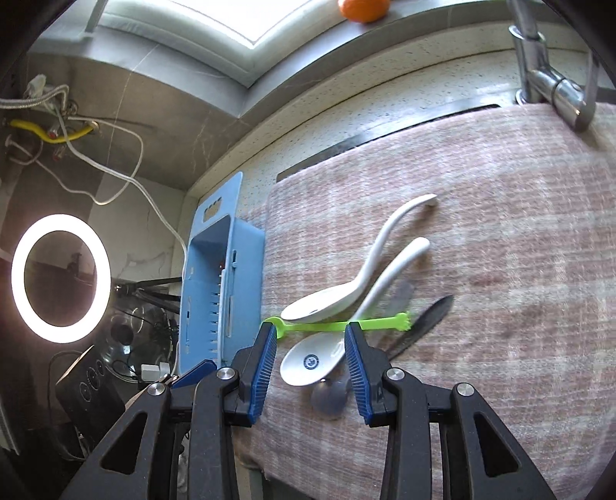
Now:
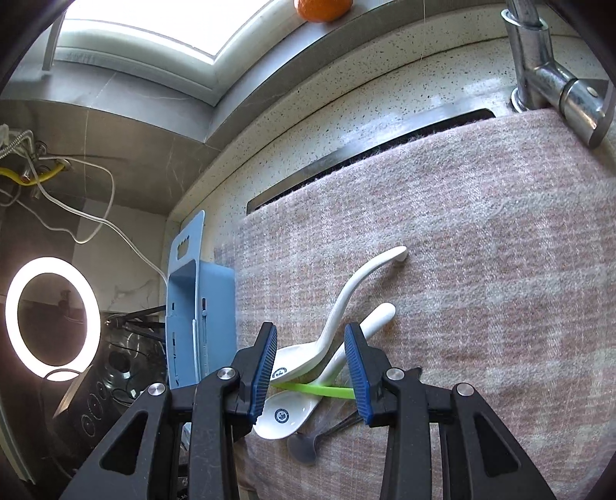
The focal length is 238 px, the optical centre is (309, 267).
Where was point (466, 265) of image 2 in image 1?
[483, 207]
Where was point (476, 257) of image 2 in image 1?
[491, 201]
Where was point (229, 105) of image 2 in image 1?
[266, 86]
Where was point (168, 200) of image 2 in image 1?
[190, 174]
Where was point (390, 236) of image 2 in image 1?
[421, 188]
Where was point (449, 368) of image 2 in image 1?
[477, 293]
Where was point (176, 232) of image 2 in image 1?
[194, 206]
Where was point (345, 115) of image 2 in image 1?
[375, 103]
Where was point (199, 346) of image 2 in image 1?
[226, 296]
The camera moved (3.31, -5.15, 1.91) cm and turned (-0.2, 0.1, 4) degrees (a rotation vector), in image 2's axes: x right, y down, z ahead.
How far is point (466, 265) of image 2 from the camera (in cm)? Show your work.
Match in image 1: (483, 207)
Lens distortion: too large to triangulate
Depth ≈ 11.7 cm
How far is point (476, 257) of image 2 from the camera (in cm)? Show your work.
Match in image 1: (491, 201)
Lens distortion: too large to triangulate
Depth ≈ 11.3 cm
